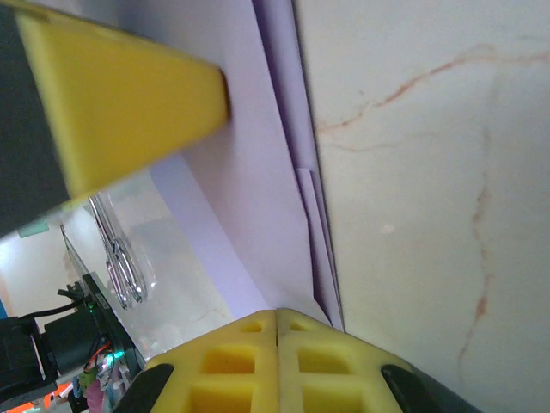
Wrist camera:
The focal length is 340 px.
How far off is the surface at (148, 286) from whoever took this picture? Report lengths in cm.
Answer: About 21.3 centimetres.
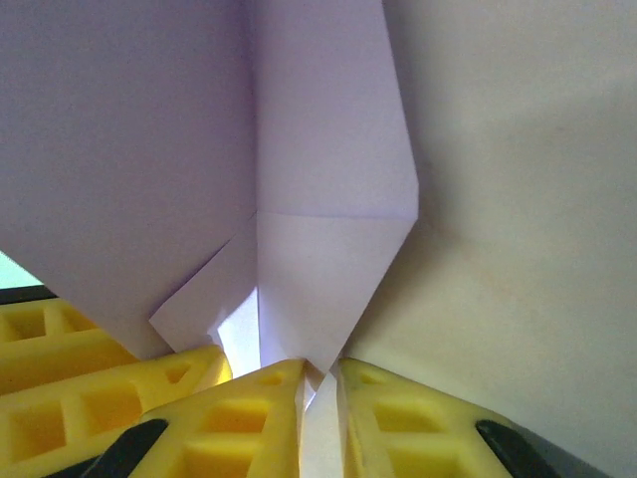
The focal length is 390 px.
How far off is the surface at (405, 316) from whoever took this picture? Report lengths in cm.
Answer: About 7.1 centimetres.
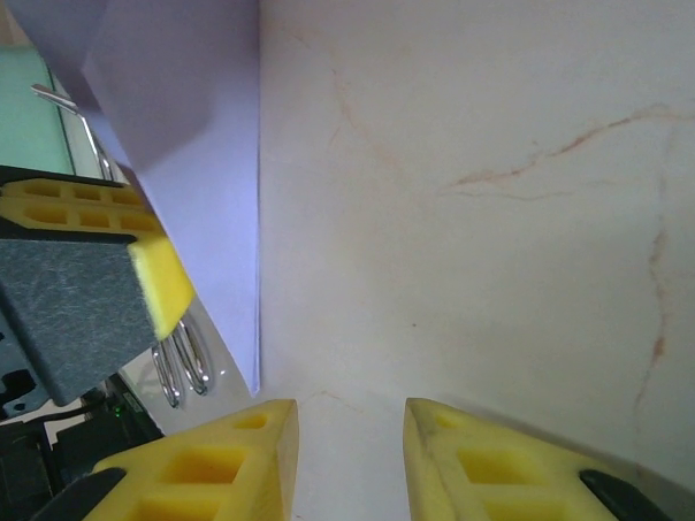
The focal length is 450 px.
How far off is the surface at (325, 30) from whoever took this picture? Report lengths in cm.
Answer: About 11.1 centimetres.
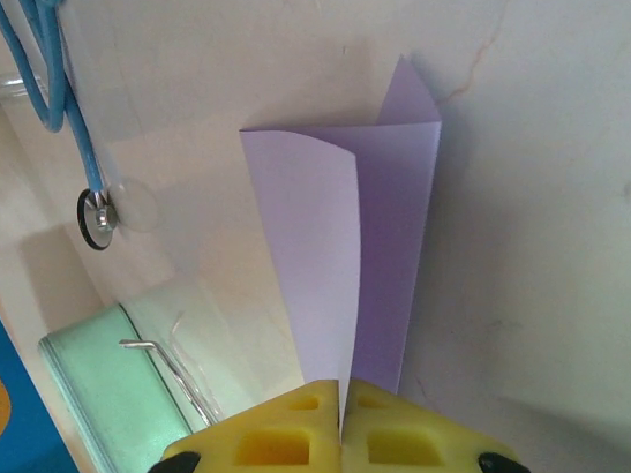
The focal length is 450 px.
How far off is the surface at (43, 271) from whoever took this picture? Report lengths in cm.
Answer: About 71.2 centimetres.
